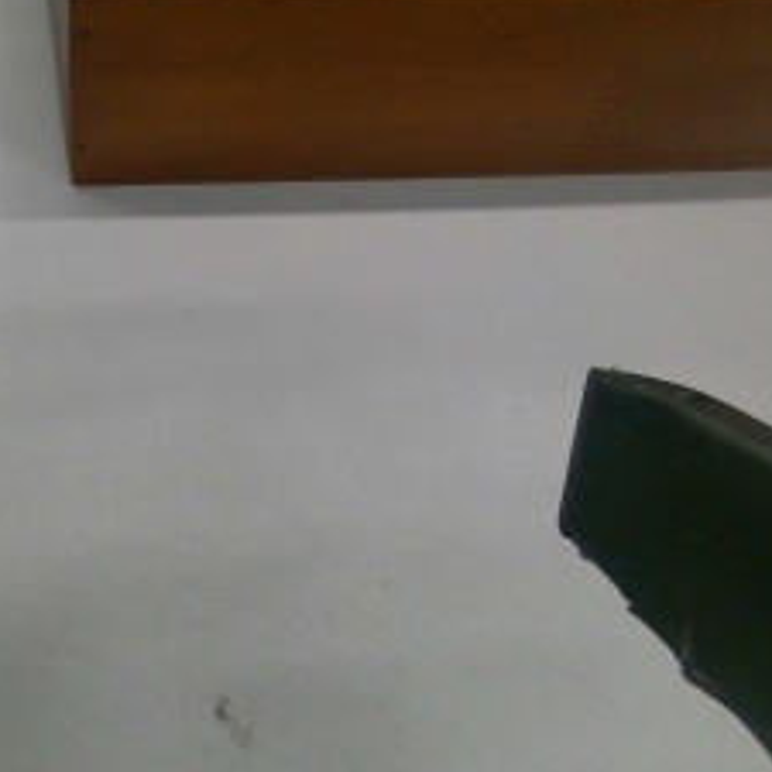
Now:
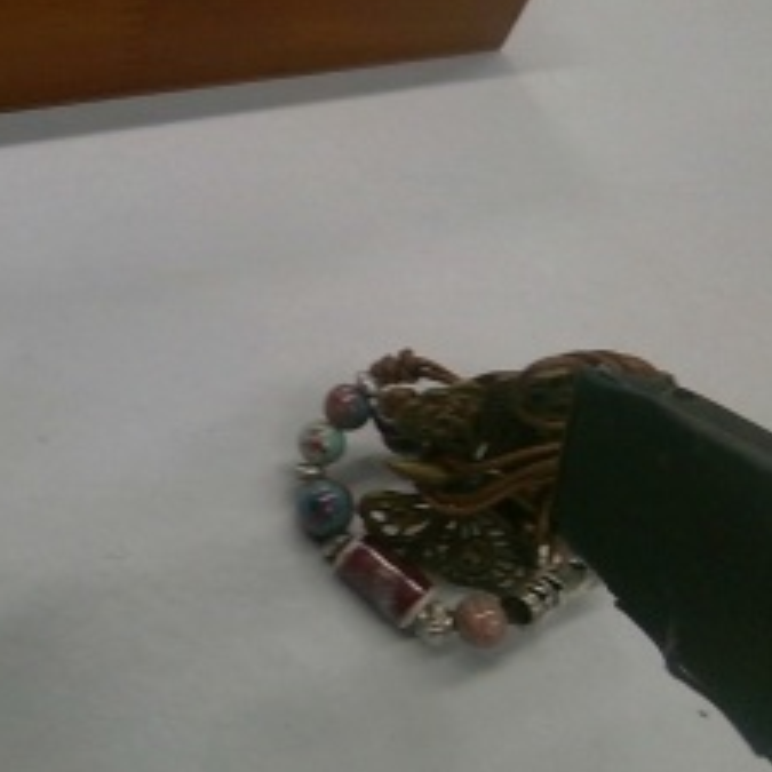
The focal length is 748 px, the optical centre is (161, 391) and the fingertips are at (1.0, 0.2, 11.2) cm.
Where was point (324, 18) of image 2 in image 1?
[768, 121]
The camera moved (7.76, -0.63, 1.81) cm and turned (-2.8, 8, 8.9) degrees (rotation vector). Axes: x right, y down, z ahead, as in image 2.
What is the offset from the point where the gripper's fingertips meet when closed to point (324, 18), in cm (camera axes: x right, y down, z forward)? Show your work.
Same point in image 1: (768, 121)
Lens distortion: small
With the camera's turn undone = (768, 121) rotated by (2.8, -8, -8.9) degrees = (576, 29)
Disparity in x = 576 - 324 = 252 px
Pixels from centre = 576 - 161 = 415 px
Depth = (focal length * move right - pixels from centre * move ahead) / disparity = (748 * 7.76 - 415 * 1.81) / 252 = (5804.48 - 751.15) / 252 = 5053.33 / 252 = 20.1 cm
Right of the camera = (x - centre x) * depth / focal length = (324 - 161) * 20.1 / 748 = 4.4 cm
Down from the camera = (y - centre y) * depth / focal length = (18 - 391) * 20.1 / 748 = -10.0 cm
Offset = (right, down, depth) - fingertips = (4.4, -10.0, 20.1) - (1.0, 0.2, 11.2) = (3.4, -10.2, 8.9) cm
Between the fingers? no
